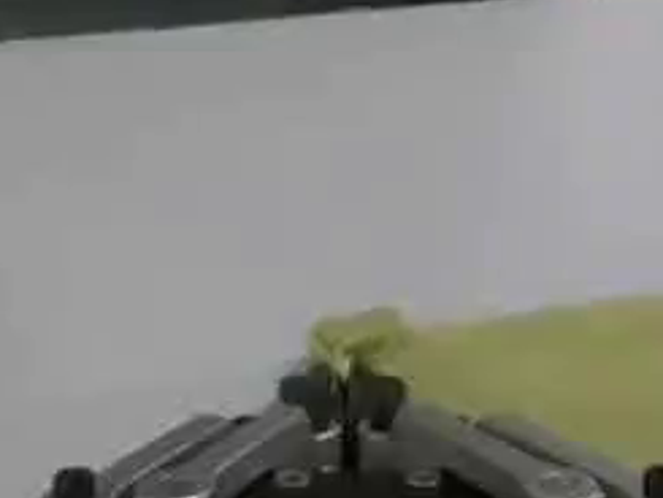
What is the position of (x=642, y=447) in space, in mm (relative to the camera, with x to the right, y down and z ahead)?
(74, 47, 222)

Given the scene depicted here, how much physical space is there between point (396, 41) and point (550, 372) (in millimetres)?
216

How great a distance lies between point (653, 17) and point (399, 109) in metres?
0.16

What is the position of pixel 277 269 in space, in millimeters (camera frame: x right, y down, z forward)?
(-17, 6, 279)

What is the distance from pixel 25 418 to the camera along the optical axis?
230 millimetres

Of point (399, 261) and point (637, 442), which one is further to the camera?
point (399, 261)

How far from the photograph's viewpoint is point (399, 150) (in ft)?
1.10

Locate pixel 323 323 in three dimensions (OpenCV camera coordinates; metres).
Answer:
(-0.003, 0.020, 0.254)

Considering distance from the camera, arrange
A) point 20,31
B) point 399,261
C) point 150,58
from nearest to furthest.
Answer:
point 399,261 → point 150,58 → point 20,31

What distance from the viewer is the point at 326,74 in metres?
0.39

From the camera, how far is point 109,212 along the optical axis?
30.4cm

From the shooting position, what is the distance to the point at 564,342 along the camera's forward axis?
0.25m

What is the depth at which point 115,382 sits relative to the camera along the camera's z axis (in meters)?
0.24

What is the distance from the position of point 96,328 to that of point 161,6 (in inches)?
39.69

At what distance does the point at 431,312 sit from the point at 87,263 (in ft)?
0.36

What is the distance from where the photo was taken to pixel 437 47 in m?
0.41

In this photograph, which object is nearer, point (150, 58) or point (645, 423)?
point (645, 423)

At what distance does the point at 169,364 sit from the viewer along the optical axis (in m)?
0.25

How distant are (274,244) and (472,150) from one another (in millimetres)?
91

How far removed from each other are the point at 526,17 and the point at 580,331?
22.8 cm

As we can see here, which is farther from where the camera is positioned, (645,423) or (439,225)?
(439,225)

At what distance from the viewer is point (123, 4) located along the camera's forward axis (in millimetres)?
1175

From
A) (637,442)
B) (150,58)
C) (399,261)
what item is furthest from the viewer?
(150,58)
